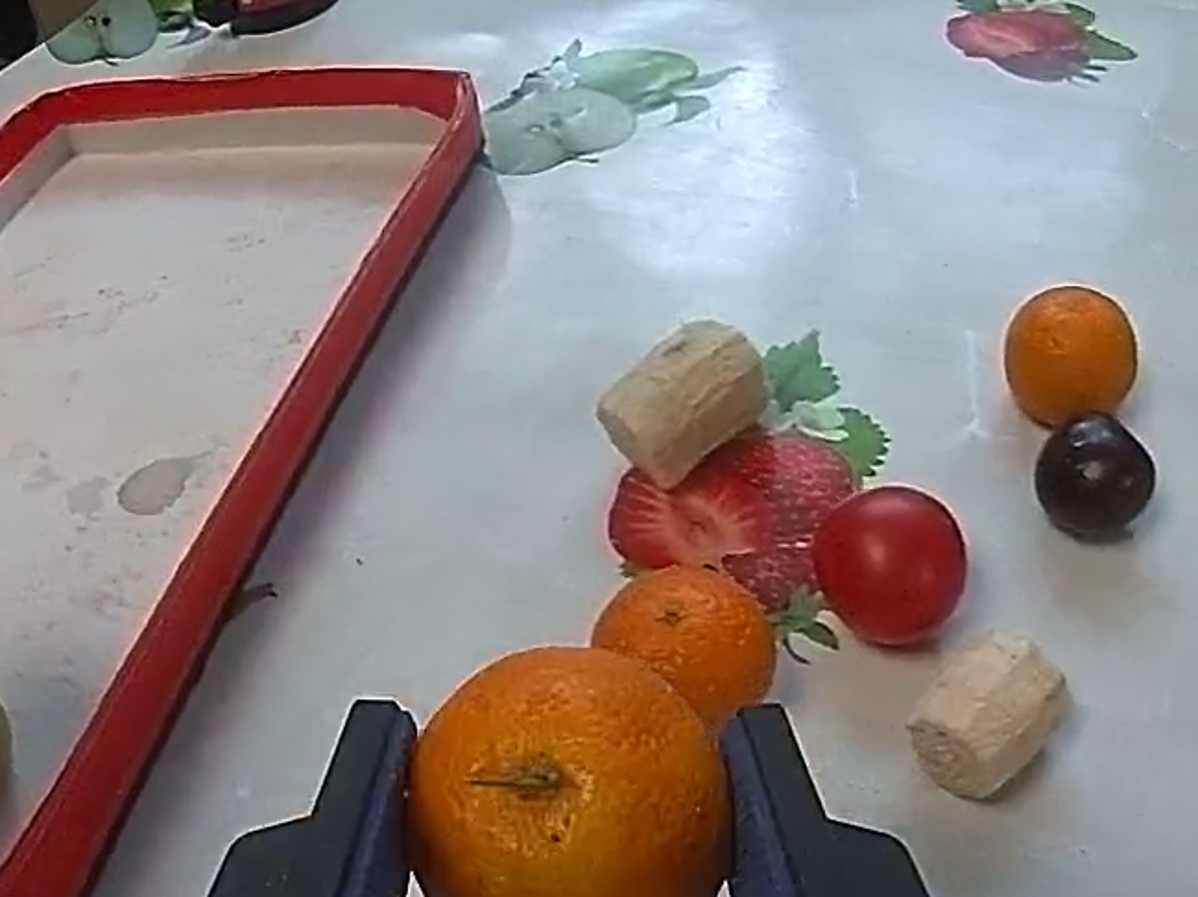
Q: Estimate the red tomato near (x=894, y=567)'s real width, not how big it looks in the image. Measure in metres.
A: I'd say 0.030 metres.
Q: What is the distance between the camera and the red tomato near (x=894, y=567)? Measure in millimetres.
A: About 219 millimetres from the camera.
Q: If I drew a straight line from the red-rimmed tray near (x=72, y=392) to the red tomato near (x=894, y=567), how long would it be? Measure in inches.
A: Roughly 9.7 inches.
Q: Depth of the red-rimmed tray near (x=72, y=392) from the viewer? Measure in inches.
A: Maybe 13.0 inches.
